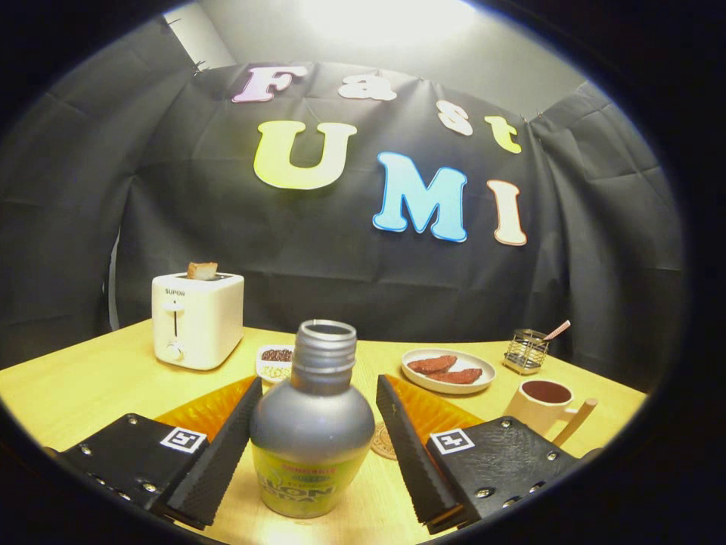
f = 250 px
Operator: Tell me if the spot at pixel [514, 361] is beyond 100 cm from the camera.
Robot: nope
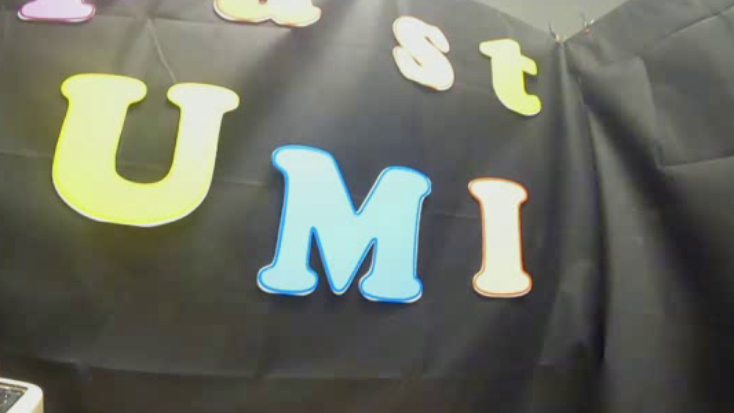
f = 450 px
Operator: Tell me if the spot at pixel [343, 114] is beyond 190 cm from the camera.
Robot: nope
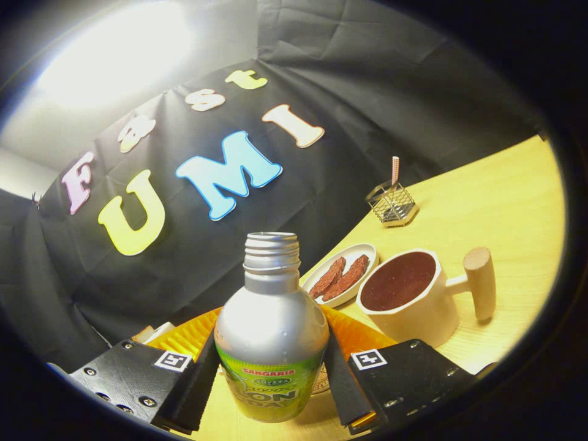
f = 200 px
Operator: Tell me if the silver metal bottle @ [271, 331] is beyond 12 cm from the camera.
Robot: nope
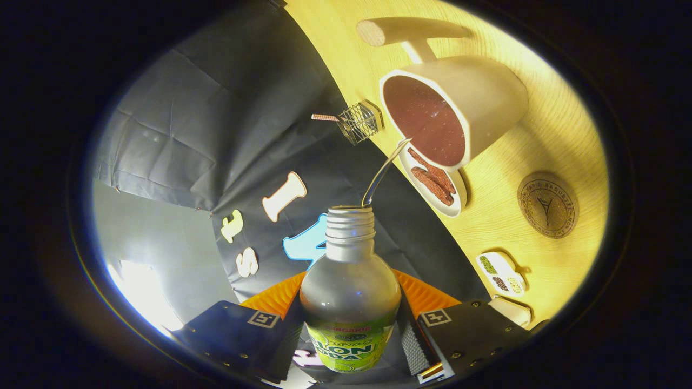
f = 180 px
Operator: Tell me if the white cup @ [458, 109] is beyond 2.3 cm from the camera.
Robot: yep
